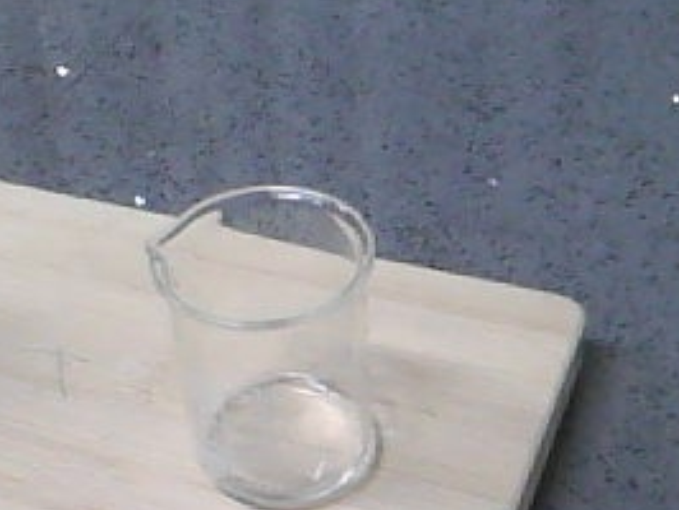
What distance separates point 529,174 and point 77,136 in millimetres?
166

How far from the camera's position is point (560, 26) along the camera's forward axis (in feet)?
1.670

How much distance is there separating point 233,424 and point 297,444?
18 mm

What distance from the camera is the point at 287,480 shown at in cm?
29.6

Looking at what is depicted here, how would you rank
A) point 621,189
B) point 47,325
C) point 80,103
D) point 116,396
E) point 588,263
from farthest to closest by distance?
1. point 80,103
2. point 621,189
3. point 588,263
4. point 47,325
5. point 116,396

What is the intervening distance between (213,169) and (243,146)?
17mm

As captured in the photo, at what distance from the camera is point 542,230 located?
0.404m

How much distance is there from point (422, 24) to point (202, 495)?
0.276m

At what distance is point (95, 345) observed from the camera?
13.41 inches

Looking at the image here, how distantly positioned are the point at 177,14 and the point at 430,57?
4.57 inches

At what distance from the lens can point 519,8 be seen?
0.523 metres

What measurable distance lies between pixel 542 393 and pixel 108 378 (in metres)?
0.113

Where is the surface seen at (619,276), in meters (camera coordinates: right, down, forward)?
(0.083, 0.007, 0.384)

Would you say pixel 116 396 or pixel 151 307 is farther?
pixel 151 307

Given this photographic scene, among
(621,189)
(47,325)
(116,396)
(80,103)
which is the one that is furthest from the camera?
(80,103)

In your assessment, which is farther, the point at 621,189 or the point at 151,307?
the point at 621,189

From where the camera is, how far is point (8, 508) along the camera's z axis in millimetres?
294

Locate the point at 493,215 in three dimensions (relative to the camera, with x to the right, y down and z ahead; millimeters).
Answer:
(50, -13, 411)

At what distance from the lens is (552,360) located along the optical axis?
32.7 cm

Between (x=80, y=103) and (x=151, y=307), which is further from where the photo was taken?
(x=80, y=103)

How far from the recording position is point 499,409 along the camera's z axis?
314 mm

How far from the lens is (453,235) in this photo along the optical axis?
0.403 metres

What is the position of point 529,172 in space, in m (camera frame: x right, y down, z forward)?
(0.064, -0.028, 0.430)
